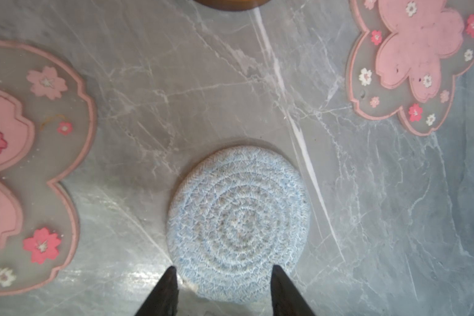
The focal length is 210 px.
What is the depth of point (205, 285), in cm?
14.5
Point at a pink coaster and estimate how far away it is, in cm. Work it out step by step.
Location: (17, 115)
Edge pixels: (16, 42), (16, 293)
Apparent span = 293 - 42 = 251 px
True span: about 12.3 cm
Distance = focal length * true span / apparent span = 210 * 12.3 / 251 = 10.3 cm
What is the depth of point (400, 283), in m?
0.210
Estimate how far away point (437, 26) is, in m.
0.170
